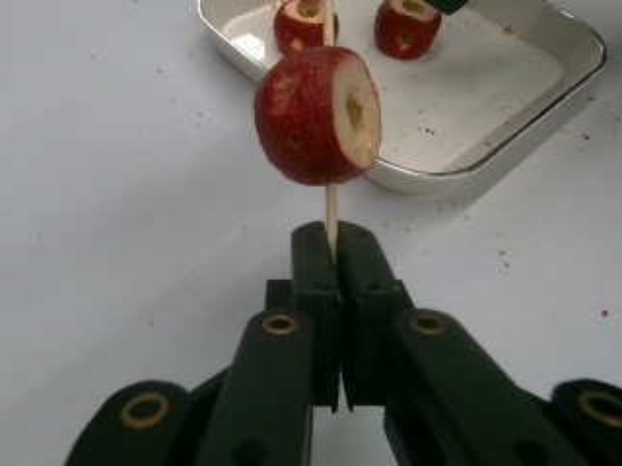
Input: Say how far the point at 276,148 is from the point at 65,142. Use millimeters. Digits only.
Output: 121
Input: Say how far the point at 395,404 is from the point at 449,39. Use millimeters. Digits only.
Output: 203
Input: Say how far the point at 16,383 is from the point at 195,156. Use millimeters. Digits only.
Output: 95
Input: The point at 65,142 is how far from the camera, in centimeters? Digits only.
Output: 15.7
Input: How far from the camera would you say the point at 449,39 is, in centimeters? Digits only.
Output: 21.8
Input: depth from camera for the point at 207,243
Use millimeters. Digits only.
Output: 140
